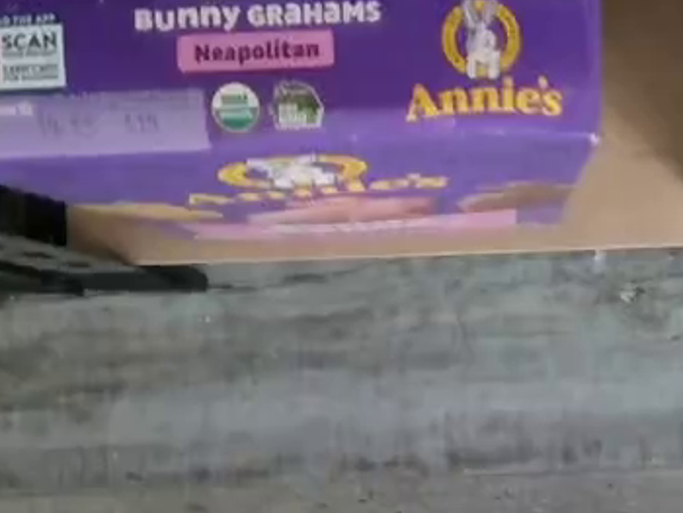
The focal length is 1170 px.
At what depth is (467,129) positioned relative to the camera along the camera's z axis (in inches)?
9.33

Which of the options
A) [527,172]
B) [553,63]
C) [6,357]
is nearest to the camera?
[553,63]

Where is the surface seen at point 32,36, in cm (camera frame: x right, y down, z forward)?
(-6.1, -4.4, 24.9)

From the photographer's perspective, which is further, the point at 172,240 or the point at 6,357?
the point at 6,357

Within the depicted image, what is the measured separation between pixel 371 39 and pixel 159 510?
0.33 metres

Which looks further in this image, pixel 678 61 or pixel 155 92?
pixel 678 61

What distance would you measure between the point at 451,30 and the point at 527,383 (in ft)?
0.93

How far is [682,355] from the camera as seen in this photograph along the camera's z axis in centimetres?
48.6

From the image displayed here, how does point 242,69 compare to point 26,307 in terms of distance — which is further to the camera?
point 26,307

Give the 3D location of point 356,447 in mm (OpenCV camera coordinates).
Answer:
(6, 82, 505)

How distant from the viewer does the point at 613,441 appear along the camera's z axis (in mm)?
486

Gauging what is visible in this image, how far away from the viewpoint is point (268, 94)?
0.24 m

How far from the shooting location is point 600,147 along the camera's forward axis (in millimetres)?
432

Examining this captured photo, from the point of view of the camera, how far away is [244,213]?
0.33 m

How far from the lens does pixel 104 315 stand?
530mm

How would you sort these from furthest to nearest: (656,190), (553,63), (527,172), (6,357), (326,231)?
1. (6,357)
2. (656,190)
3. (326,231)
4. (527,172)
5. (553,63)

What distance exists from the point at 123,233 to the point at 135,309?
0.08 metres

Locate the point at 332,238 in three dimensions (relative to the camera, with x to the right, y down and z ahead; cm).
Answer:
(-0.3, -0.6, 41.9)

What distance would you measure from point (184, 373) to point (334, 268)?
80mm

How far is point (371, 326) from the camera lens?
1.673ft

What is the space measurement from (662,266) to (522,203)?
17.3 cm

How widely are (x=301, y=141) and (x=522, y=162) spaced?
5.6cm

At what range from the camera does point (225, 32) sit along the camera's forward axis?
0.24 meters
